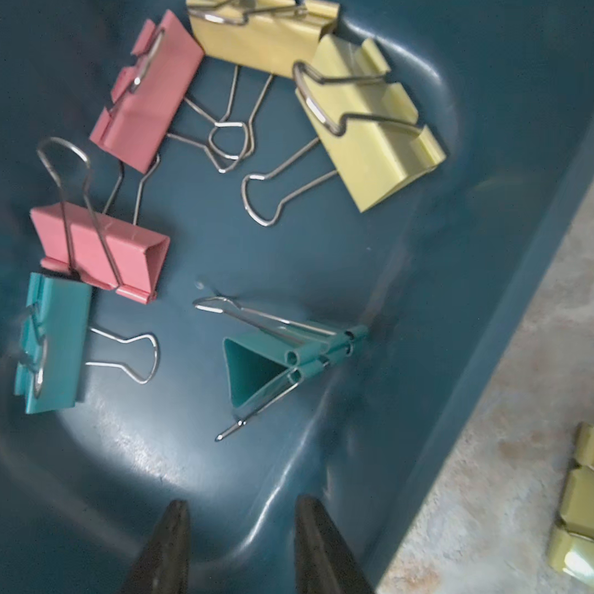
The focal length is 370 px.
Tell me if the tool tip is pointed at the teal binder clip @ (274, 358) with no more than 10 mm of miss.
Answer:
No
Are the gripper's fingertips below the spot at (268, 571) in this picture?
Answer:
No
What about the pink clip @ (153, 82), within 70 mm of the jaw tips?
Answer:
No
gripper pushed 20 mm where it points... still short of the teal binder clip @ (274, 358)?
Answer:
Yes
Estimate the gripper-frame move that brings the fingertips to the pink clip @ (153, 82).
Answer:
Left 35 mm, up 95 mm, forward 98 mm
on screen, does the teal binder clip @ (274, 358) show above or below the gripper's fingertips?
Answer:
Above
